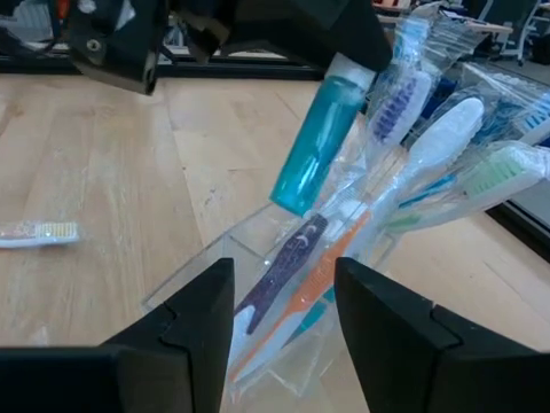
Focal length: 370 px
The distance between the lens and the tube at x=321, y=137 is 0.190m.
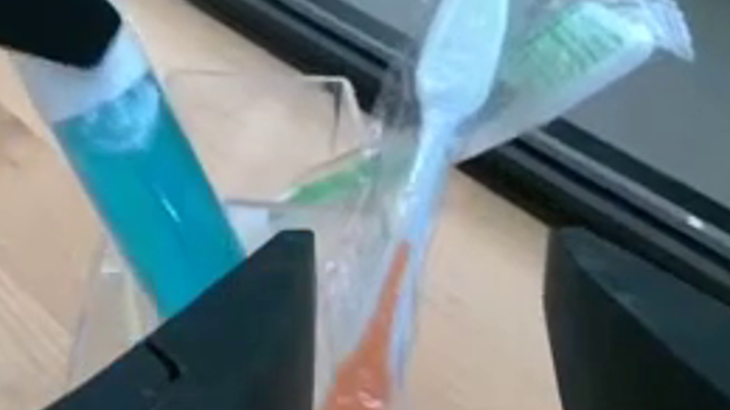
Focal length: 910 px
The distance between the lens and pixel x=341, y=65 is 0.397m.
